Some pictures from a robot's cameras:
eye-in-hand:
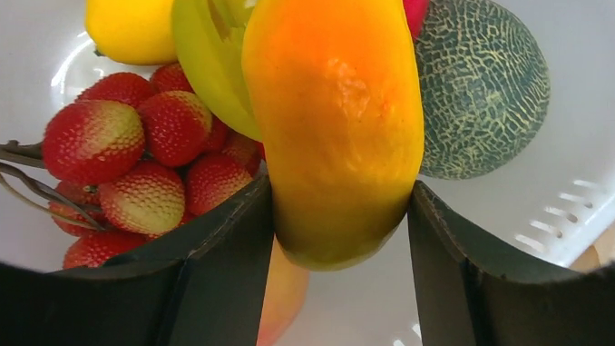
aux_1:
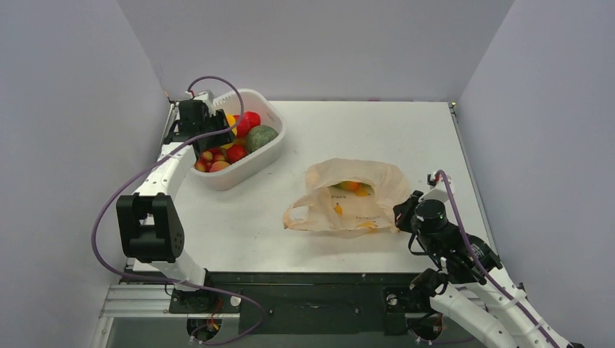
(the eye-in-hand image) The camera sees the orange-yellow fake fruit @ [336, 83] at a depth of 4.1 inches.
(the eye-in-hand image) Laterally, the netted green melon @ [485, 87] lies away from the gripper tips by 2.8 inches right.
